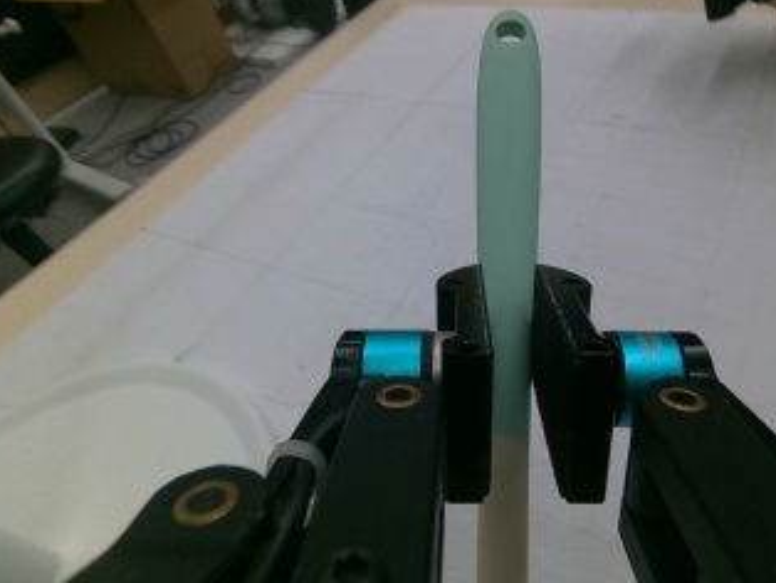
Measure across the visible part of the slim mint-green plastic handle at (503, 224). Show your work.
True size: about 1.1 cm
Opposite edges: (478, 224), (537, 224)
Apparent size = 537 - 478 = 59 px
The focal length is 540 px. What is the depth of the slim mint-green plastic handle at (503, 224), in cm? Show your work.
Depth = focal length * true size / apparent size = 540 * 1.1 / 59 = 10.1 cm
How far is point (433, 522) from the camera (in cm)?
5.1
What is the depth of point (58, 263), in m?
0.388
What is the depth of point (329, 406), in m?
0.073
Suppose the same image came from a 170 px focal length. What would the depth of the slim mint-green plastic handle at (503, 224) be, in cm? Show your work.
Depth = focal length * true size / apparent size = 170 * 1.1 / 59 = 3.2 cm
